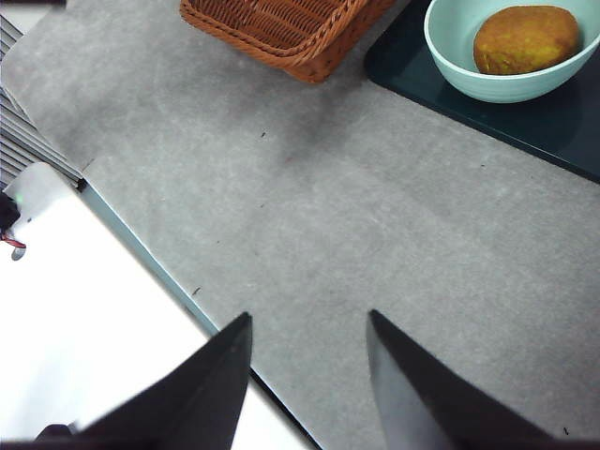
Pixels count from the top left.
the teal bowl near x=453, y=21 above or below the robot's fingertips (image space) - Above.
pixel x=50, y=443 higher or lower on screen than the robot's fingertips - Lower.
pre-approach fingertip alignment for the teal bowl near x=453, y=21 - 0.115 meters right and 0.100 meters up.
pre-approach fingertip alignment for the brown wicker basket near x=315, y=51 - 0.006 meters right and 0.078 meters up.
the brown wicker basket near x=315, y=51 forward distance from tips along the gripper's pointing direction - 0.267 meters.
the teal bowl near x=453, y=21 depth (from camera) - 0.336 meters.
